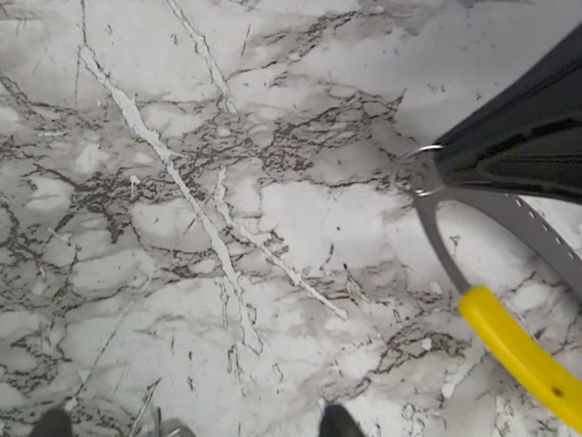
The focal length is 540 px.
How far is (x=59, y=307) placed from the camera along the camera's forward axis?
0.206 meters

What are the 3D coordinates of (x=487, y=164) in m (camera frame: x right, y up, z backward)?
(0.064, 0.019, -0.197)

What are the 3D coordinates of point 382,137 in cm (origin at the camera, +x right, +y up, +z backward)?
(4.3, 3.9, -27.9)

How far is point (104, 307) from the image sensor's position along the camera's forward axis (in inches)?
8.34

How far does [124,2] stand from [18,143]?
94mm

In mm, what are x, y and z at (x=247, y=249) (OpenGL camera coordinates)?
(-20, -12, -238)

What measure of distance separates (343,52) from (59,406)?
0.210m

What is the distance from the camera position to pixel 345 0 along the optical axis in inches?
12.12

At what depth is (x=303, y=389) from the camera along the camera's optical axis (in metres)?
0.225

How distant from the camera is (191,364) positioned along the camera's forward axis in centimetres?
21.5

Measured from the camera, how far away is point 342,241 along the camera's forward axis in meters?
0.252

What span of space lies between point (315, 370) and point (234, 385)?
33 millimetres

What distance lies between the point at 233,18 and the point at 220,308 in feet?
0.476

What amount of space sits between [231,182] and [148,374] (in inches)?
3.32

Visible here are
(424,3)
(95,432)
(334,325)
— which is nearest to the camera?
(95,432)

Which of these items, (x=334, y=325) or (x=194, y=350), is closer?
(x=194, y=350)

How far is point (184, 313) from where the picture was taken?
221mm

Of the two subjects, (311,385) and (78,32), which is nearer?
(311,385)

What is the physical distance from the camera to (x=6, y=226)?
21.0cm

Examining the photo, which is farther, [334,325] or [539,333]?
[539,333]

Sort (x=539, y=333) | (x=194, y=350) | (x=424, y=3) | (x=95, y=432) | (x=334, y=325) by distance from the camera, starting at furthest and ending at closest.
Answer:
(x=424, y=3), (x=539, y=333), (x=334, y=325), (x=194, y=350), (x=95, y=432)

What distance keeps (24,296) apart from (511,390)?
0.198 metres

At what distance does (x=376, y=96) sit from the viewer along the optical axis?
0.288 metres
